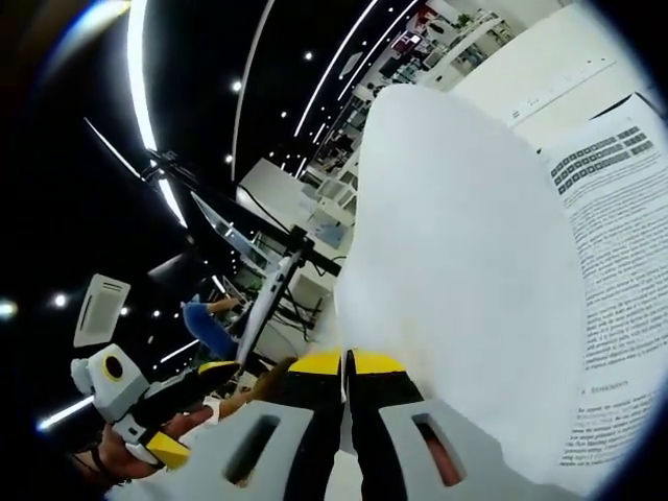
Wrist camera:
Q: How far back from the lens is point 229,160? In feet, please. Digits only.
A: 11.3
Q: 19 feet — is point 334,182 closer than that to the camera? (Y/N)
A: Y.
Q: If I'm looking through this camera, how far away is point 267,161? In feet, please. Digits only.
A: 14.9
Q: I'd like the distance from the camera to point 254,90. In feet, please. Digits only.
A: 8.7
